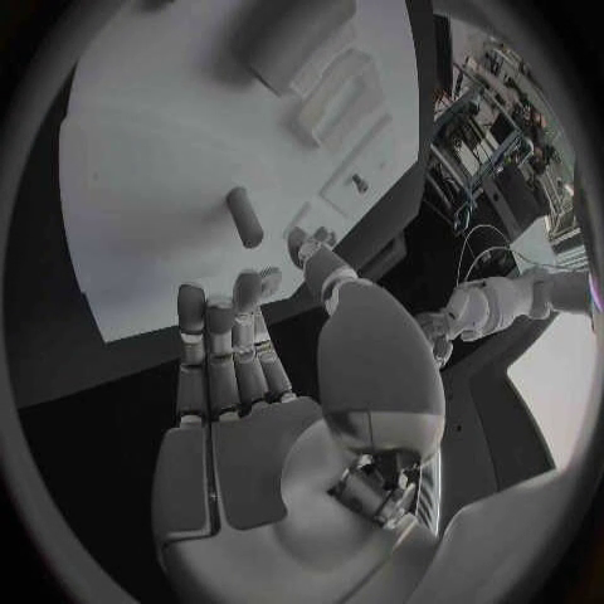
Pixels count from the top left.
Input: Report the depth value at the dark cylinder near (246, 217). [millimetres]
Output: 105 millimetres.
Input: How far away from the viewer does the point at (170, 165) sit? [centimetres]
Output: 7.6 centimetres.
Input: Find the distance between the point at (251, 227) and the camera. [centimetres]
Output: 10.4 centimetres.
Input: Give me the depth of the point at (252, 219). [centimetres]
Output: 10.5 centimetres.
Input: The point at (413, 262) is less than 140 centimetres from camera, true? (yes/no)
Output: No.
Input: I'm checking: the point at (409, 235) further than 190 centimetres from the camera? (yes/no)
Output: Yes.
